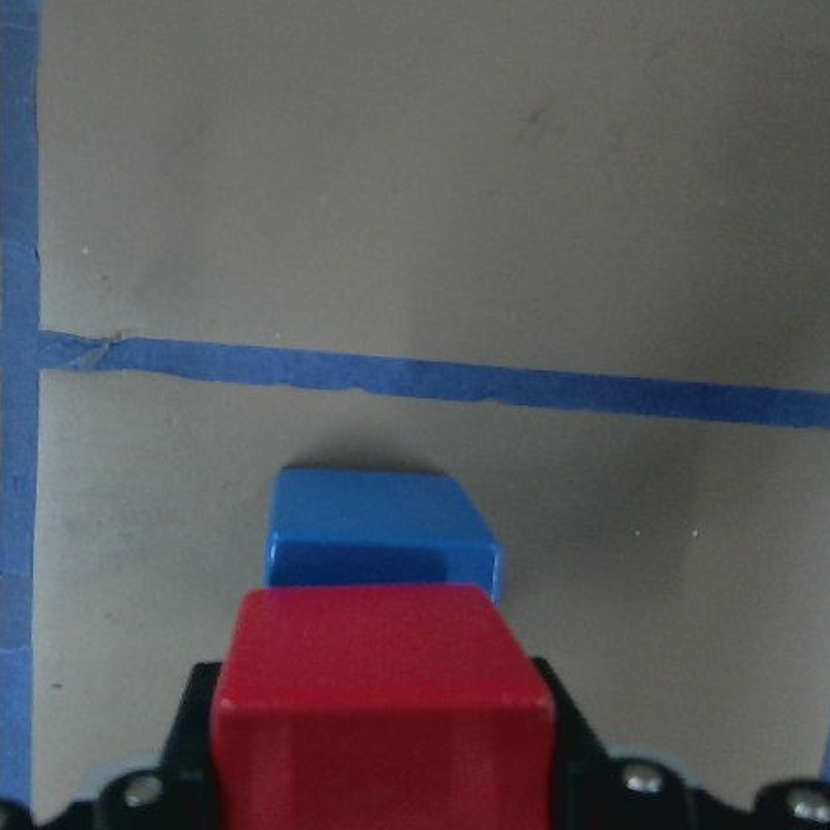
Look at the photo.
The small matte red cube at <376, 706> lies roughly 3 centimetres from the fingertips.
